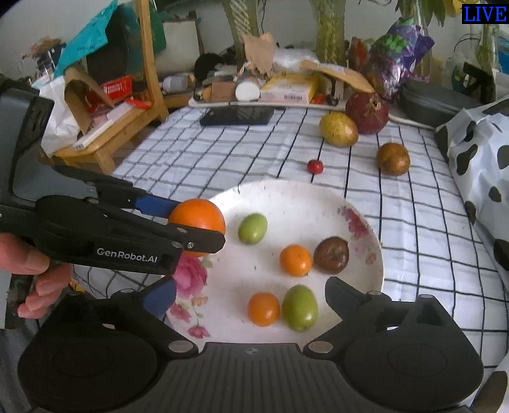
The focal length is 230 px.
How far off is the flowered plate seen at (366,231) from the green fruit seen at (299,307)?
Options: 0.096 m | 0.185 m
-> 0.096 m
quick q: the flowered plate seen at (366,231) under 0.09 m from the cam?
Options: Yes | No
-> No
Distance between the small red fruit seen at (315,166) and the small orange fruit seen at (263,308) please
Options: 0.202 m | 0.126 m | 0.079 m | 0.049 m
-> 0.202 m
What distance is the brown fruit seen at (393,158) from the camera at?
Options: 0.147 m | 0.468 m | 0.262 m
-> 0.262 m
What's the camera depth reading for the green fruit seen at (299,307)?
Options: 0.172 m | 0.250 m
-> 0.172 m
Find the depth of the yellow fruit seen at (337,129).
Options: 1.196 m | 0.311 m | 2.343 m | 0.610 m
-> 0.311 m
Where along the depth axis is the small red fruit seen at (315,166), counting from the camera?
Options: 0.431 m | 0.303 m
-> 0.303 m
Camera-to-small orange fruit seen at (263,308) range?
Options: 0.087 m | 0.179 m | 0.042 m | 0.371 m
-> 0.179 m
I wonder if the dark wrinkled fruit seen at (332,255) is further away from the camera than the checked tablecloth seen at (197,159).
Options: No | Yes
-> No
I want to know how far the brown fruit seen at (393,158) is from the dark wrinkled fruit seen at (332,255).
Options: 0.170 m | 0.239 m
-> 0.170 m
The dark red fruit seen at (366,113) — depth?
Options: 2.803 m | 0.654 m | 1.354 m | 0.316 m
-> 0.316 m
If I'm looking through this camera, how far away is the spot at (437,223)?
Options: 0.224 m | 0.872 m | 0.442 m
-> 0.224 m
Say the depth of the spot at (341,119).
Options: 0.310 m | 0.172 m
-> 0.310 m
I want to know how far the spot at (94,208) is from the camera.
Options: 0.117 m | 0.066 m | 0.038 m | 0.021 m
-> 0.117 m
